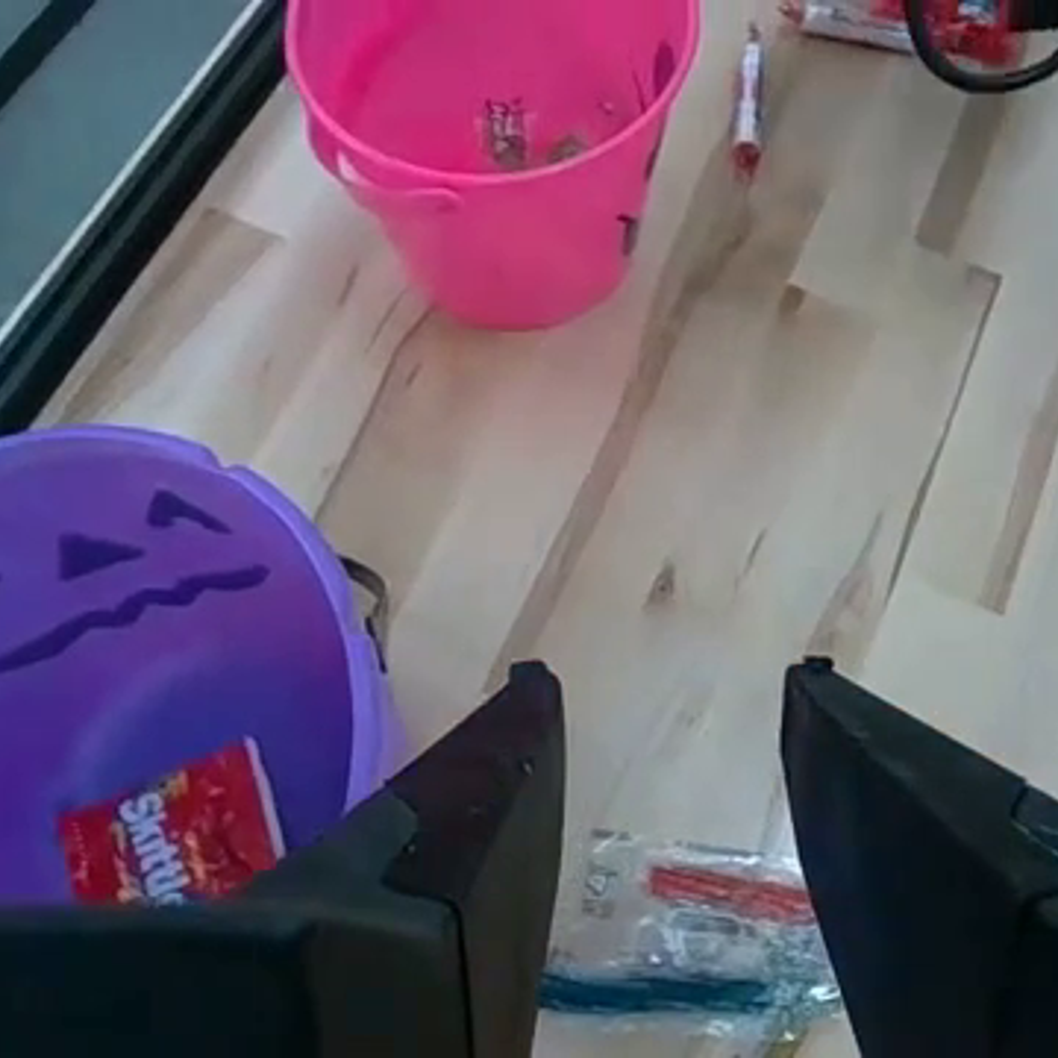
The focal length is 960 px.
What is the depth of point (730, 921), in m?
0.334
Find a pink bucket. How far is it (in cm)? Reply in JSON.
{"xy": [486, 101], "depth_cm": 43.5}
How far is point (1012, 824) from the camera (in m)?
0.068
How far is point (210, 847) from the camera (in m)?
0.327
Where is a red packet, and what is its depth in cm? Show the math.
Position in the image: (166, 847)
Edges: (71, 883), (272, 801)
Span in pixels = sqrt((272 - 71)^2 + (883 - 801)^2) = 217 px
True span ≈ 7.3 cm
Depth = focal length * true span / span in pixels = 960 * 7.3 / 217 = 32.3 cm
